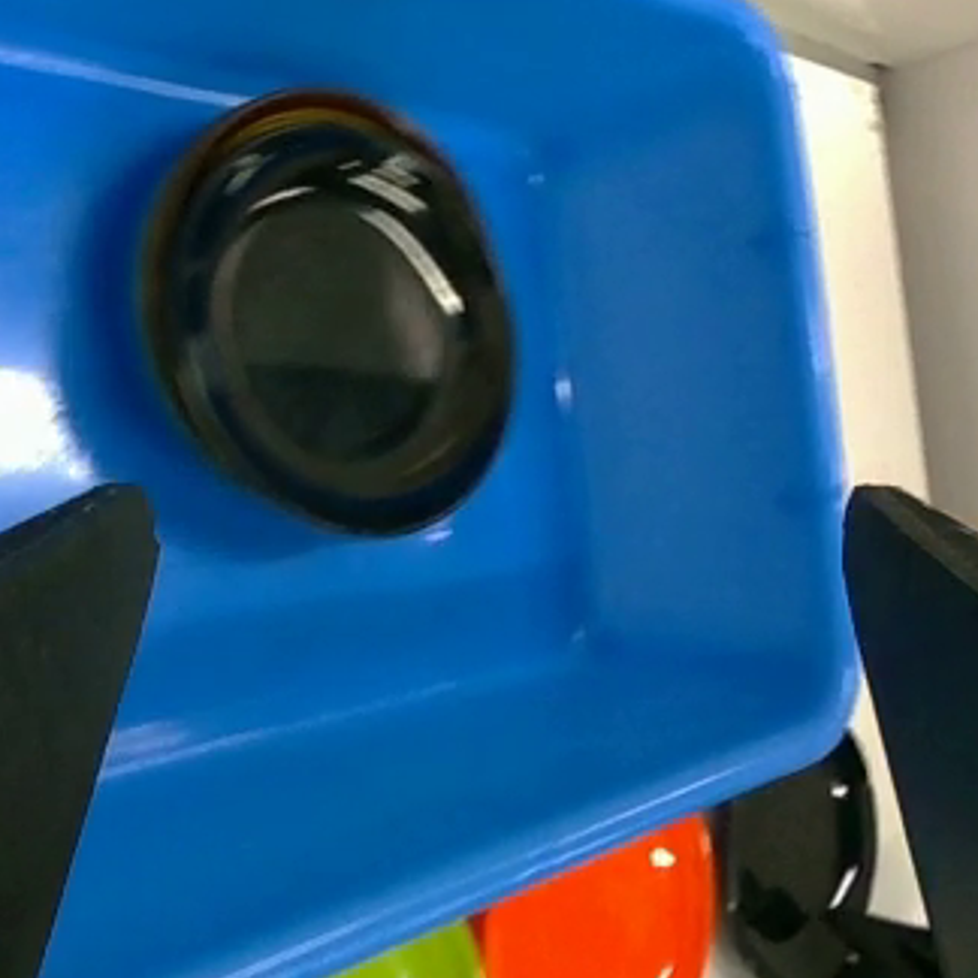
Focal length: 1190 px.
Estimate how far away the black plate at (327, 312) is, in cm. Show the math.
Actual size ≈ 15.2 cm
Edges: (327, 95), (327, 526)
Size in the image = 526 - 95 = 431 px
Depth = focal length · actual size / size in the image = 1190 · 15.2 / 431 = 42.0 cm
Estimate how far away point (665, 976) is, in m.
0.541
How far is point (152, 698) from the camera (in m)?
0.390
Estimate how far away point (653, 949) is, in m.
0.541
